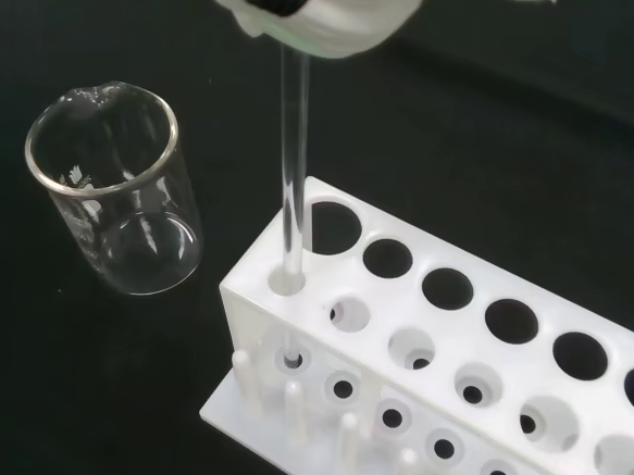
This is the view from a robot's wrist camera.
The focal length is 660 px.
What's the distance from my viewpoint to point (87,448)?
13 in
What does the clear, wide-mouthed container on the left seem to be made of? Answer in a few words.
Clear glass
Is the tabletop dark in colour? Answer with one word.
Yes
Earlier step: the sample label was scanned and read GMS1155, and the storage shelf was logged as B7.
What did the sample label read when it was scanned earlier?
The sample label read GMS1155.
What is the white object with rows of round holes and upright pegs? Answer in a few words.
A test tube rack
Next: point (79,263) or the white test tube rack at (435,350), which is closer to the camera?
The white test tube rack at (435,350)
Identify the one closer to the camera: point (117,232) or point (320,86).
Point (117,232)
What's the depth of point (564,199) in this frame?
16 in
